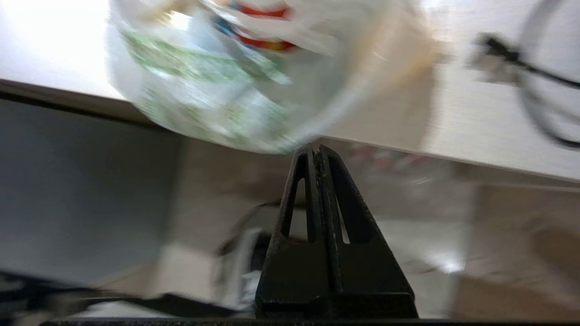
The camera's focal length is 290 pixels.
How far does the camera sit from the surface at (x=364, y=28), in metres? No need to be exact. About 0.28 m.
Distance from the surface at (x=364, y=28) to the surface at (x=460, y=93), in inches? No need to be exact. About 6 in.
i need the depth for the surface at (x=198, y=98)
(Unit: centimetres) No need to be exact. About 32 cm.
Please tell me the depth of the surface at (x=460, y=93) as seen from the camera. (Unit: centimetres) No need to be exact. About 35 cm.
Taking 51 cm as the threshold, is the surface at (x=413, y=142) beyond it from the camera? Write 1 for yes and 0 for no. 0
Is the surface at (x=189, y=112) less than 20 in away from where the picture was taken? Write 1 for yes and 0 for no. 1
